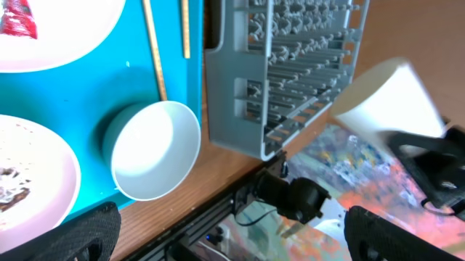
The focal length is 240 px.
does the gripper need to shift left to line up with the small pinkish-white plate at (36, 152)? Yes
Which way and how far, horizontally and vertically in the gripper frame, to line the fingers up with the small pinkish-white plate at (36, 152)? 0.166 m to the left, 0.031 m down
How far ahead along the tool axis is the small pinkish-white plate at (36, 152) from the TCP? 0.099 m
